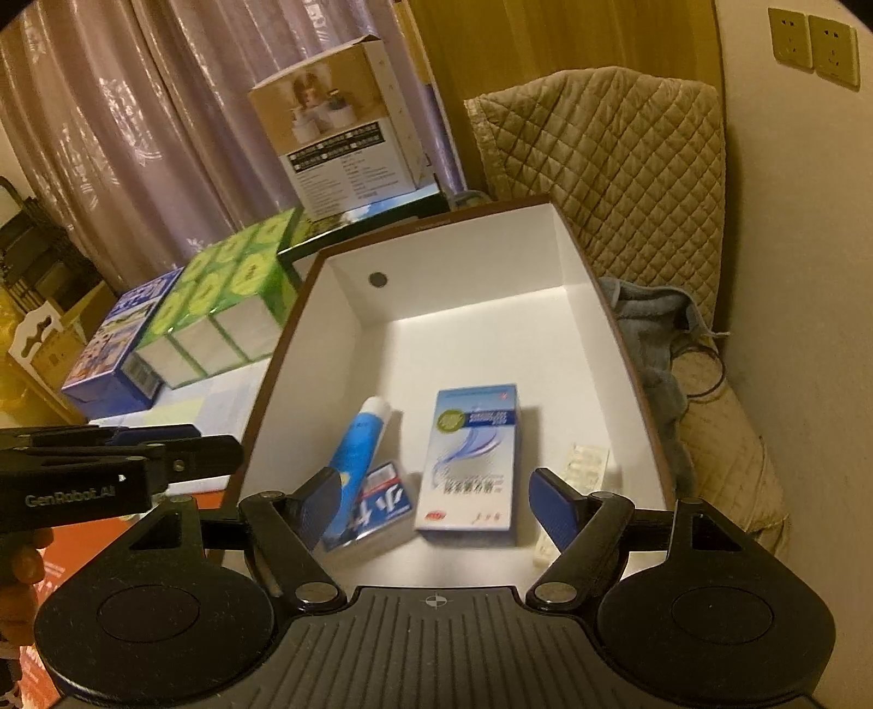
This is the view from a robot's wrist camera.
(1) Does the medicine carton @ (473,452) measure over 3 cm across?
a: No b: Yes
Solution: b
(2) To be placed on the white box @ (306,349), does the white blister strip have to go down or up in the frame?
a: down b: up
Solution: b
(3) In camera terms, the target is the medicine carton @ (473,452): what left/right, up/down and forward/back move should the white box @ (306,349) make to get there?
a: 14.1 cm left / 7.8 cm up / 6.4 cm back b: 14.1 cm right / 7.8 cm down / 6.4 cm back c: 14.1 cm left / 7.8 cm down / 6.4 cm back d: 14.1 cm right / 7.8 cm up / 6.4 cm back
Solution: b
